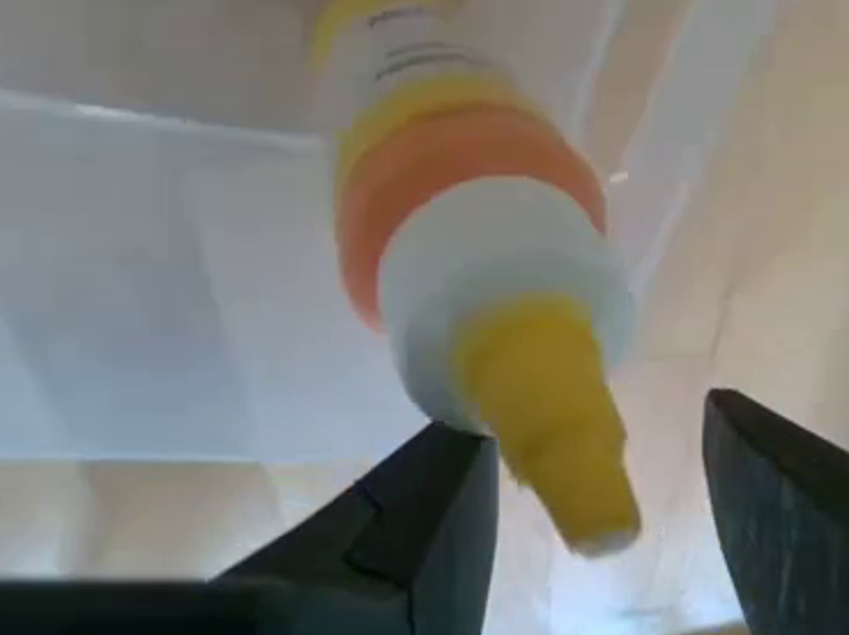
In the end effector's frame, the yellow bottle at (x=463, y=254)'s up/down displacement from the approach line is 3.2 centimeters up.
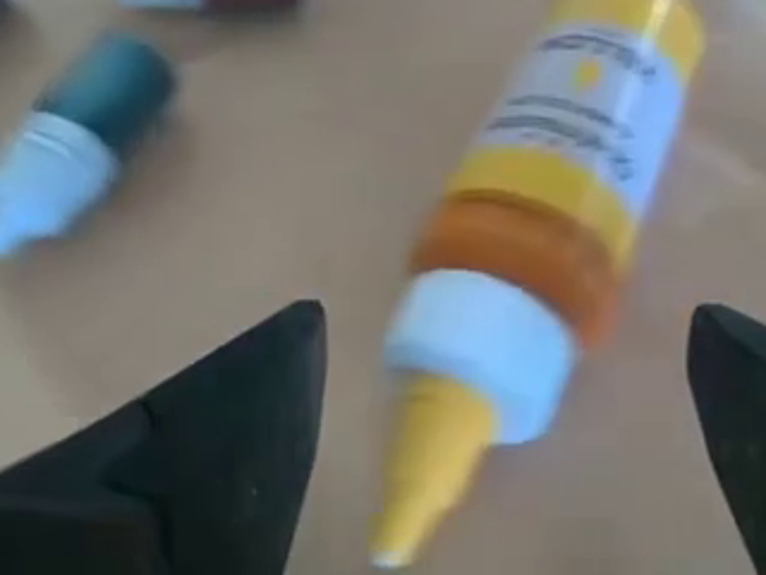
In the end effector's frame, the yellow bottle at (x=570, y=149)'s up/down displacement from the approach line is 2.0 centimeters up.
